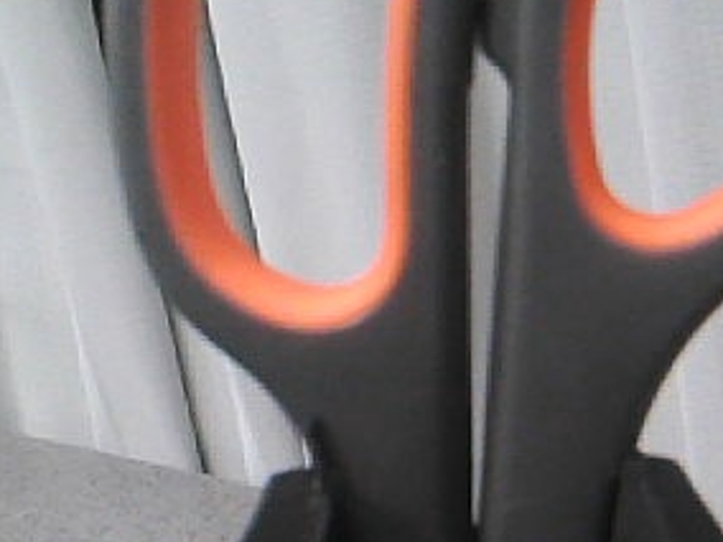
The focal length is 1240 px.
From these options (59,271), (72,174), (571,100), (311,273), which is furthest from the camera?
(59,271)

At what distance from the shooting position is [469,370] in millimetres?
121

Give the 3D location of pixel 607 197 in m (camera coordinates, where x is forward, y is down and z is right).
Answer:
(0.120, -0.007, 0.024)

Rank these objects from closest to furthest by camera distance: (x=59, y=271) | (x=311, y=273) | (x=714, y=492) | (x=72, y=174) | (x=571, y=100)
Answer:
1. (x=571, y=100)
2. (x=714, y=492)
3. (x=311, y=273)
4. (x=72, y=174)
5. (x=59, y=271)

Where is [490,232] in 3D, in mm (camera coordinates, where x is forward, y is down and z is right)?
(129, -4, 13)

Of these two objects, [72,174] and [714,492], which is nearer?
[714,492]

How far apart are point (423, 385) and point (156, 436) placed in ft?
1.702

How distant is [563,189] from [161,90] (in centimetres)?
3.8

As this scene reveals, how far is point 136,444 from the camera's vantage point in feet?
2.066

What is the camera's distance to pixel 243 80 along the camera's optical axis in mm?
500

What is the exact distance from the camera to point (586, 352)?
0.396 ft

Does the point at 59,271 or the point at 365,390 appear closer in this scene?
the point at 365,390

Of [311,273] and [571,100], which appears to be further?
[311,273]

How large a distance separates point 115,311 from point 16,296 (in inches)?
3.50

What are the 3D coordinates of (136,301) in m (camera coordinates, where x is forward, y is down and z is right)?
(0.602, 0.014, -0.106)

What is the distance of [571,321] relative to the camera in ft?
0.396

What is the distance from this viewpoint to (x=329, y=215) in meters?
0.501

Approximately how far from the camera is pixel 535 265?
0.391 ft

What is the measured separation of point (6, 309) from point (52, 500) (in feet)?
0.400

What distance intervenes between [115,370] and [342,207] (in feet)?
0.598

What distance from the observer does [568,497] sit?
12.2 centimetres

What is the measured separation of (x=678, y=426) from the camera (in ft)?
1.388
